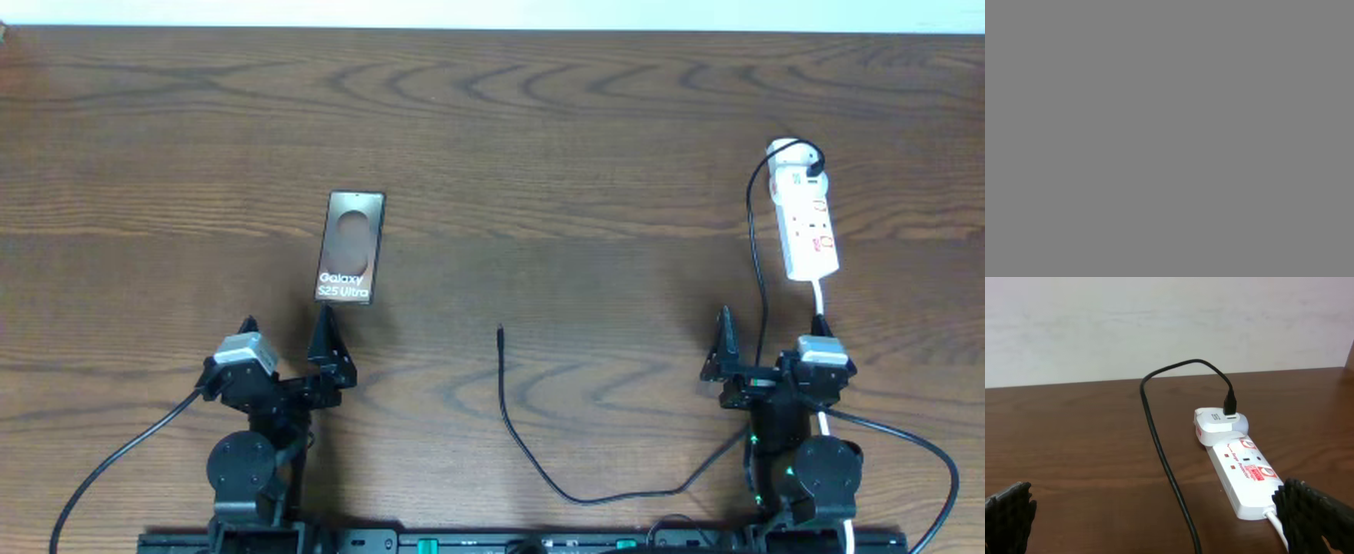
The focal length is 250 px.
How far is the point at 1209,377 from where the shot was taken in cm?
61.9

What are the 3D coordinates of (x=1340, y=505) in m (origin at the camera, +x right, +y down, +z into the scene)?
(0.048, 0.026, 0.075)

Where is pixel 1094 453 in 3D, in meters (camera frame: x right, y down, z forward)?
(-0.114, 0.058, 0.371)

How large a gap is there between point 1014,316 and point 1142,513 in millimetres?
491

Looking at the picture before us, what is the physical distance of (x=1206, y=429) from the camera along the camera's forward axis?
36.6 centimetres

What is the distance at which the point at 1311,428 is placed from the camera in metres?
0.440

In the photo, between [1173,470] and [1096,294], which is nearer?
[1173,470]

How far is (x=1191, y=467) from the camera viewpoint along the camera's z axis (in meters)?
0.349

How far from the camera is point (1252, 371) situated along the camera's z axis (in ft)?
2.171

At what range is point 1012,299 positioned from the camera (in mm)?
485

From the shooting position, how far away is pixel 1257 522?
0.278 m

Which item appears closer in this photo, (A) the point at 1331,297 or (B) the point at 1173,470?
(B) the point at 1173,470

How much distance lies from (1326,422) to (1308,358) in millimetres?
275

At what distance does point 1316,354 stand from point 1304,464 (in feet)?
1.379

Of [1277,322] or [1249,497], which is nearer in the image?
[1249,497]

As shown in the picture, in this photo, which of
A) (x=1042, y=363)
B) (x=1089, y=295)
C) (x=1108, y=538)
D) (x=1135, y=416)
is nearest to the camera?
(x=1108, y=538)

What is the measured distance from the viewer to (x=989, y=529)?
2.57 inches

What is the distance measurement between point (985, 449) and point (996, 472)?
7.4 centimetres

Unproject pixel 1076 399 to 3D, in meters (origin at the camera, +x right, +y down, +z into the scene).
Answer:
(-0.200, -0.034, 0.521)

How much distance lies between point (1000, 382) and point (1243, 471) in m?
0.579

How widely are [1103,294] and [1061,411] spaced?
25.9 cm

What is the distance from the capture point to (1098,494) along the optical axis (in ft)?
0.999

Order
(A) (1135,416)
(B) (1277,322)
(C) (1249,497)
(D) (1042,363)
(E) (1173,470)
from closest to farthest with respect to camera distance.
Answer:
1. (C) (1249,497)
2. (E) (1173,470)
3. (A) (1135,416)
4. (D) (1042,363)
5. (B) (1277,322)
